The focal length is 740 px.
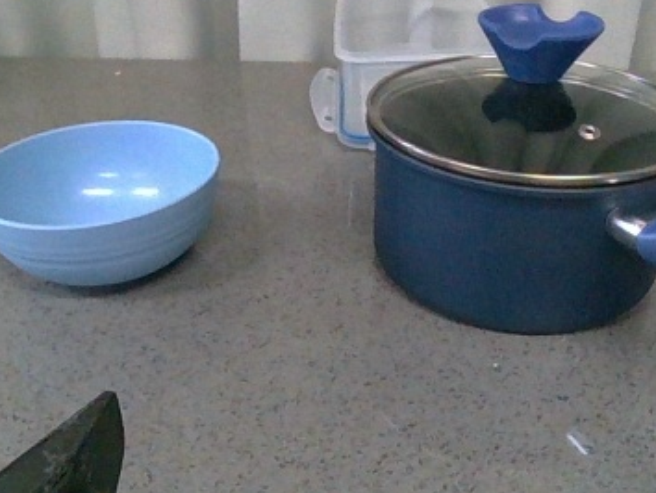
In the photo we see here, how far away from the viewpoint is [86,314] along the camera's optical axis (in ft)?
1.267

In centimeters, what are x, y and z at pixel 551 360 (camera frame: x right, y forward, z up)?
(10.6, 34.6, -5.4)

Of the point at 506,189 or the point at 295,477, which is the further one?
the point at 506,189

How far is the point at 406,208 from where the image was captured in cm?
36.3

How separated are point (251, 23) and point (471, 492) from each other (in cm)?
57.1

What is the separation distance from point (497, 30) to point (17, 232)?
24.9 cm

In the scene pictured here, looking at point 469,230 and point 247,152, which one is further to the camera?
point 247,152

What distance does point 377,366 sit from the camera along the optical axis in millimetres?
345

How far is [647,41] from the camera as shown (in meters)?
0.729

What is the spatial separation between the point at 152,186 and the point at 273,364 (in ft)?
0.553

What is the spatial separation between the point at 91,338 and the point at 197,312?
0.175 feet

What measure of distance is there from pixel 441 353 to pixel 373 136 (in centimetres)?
11.2

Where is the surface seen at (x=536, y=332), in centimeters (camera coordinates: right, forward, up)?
(10.3, 36.1, -4.3)

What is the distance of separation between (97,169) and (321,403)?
0.227 meters

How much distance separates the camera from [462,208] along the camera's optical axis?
334mm

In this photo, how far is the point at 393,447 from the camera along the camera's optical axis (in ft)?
0.987

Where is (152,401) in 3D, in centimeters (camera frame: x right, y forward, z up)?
(-7.7, 32.9, -6.9)

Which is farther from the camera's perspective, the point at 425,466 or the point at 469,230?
the point at 469,230

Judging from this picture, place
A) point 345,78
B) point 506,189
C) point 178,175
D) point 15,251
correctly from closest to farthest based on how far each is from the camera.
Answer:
point 506,189, point 15,251, point 178,175, point 345,78

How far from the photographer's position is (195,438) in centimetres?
30.8

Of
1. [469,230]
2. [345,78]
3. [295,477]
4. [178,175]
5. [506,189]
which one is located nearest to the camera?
[295,477]

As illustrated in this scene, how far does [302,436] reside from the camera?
307mm

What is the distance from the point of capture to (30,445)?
1.008 ft
